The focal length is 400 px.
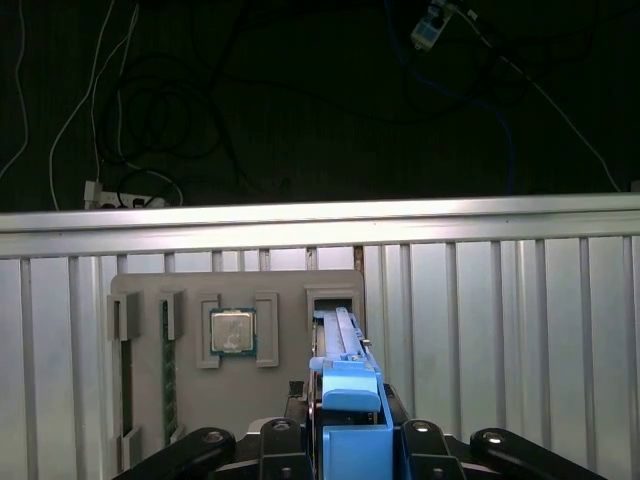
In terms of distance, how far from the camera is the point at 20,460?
326 millimetres

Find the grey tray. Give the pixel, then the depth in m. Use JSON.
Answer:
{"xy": [290, 286], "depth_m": 0.327}

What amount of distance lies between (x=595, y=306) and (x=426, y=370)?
16.1 centimetres

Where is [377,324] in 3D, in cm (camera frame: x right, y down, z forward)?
(4.9, 6.8, 33.9)

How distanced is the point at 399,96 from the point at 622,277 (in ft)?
3.13

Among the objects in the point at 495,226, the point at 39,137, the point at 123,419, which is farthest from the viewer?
the point at 39,137

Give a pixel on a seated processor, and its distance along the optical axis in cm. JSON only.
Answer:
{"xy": [232, 331], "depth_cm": 31.3}

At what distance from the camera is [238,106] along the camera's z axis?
1.16 meters

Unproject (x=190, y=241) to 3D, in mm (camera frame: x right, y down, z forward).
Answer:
(-109, -3, 333)

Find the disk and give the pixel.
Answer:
[339,339]

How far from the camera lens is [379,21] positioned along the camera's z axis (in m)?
1.17

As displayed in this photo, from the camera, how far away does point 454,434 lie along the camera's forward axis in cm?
34.1

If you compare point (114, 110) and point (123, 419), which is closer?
point (123, 419)

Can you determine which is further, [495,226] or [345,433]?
[495,226]

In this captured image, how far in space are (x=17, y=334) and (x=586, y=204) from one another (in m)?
0.50

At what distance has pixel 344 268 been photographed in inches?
13.27

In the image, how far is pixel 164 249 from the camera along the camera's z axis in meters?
0.33

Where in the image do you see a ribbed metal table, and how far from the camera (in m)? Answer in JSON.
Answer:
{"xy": [499, 300], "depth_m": 0.343}

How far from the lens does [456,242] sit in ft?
1.12

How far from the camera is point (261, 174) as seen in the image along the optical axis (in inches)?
45.84

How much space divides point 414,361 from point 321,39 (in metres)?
1.09
